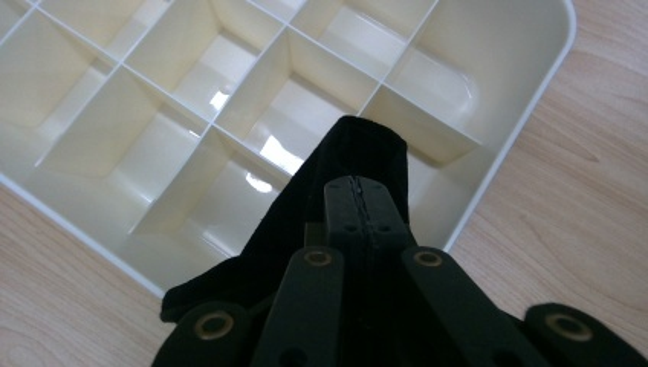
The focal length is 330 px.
> Say the depth of the tray at <535, 98>.
0.132 m.
> Depth estimate for pixel <69, 149>, please.
0.163 m.
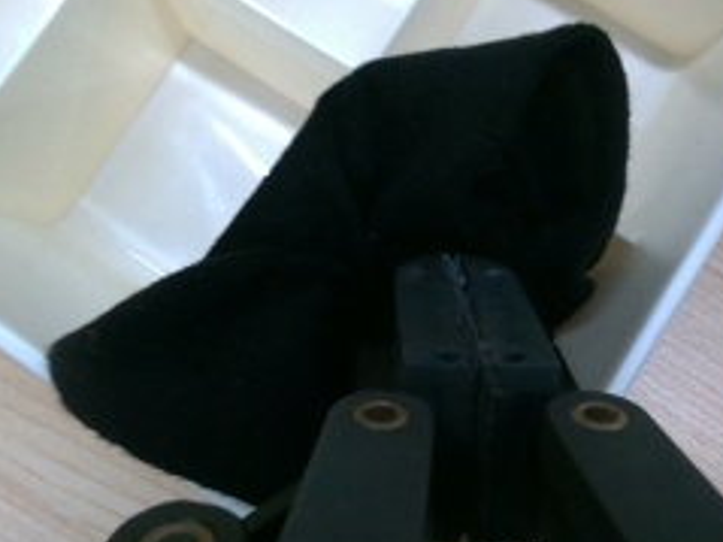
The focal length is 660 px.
> Say the depth of pixel <418, 174>.
0.093 m.
> Depth estimate for pixel <119, 492>, please.
0.164 m.
